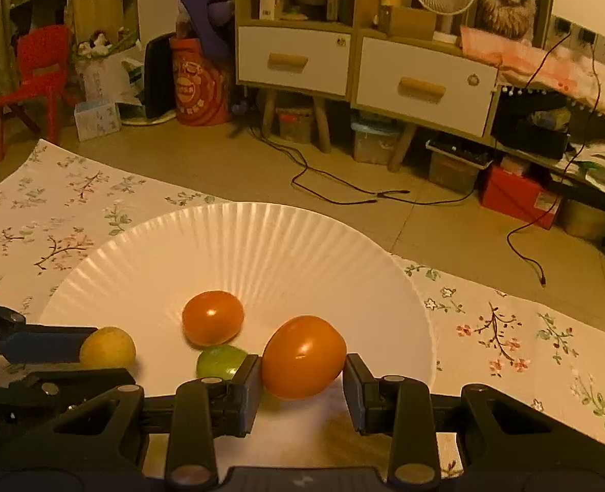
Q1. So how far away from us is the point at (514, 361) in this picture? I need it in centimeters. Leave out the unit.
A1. 20.4

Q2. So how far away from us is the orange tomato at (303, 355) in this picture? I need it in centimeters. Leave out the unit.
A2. 13.5

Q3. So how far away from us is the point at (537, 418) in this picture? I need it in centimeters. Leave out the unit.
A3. 6.3

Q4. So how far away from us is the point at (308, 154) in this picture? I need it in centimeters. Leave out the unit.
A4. 117.1

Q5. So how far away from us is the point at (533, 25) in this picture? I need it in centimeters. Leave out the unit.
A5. 83.8

